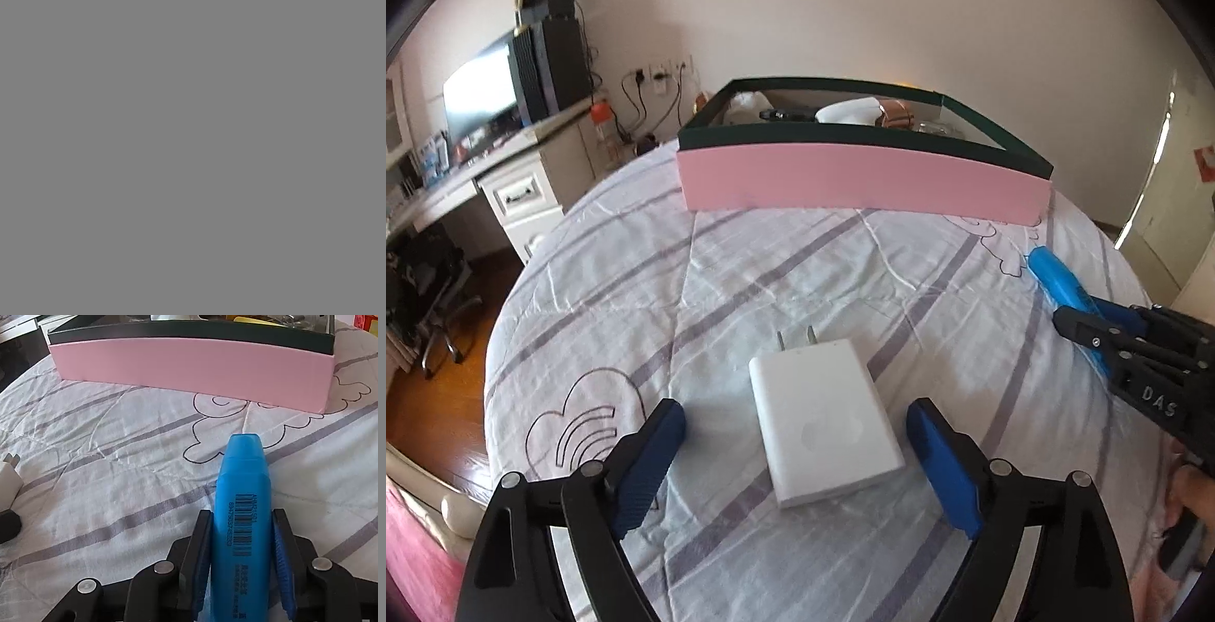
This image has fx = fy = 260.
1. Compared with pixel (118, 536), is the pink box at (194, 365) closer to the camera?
no
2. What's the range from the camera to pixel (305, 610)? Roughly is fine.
6 cm
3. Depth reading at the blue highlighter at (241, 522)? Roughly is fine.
10 cm
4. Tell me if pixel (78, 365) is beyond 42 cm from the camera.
no
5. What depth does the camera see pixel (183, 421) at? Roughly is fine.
17 cm
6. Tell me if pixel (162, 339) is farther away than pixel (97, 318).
no
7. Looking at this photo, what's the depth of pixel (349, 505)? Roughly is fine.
11 cm
